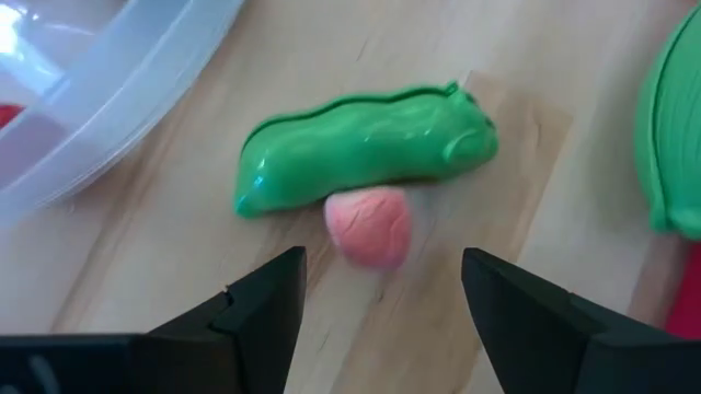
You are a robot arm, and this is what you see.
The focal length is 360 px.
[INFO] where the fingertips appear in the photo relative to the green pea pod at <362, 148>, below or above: below
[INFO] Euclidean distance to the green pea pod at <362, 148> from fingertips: 0.040 m
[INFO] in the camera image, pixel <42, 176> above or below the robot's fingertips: above
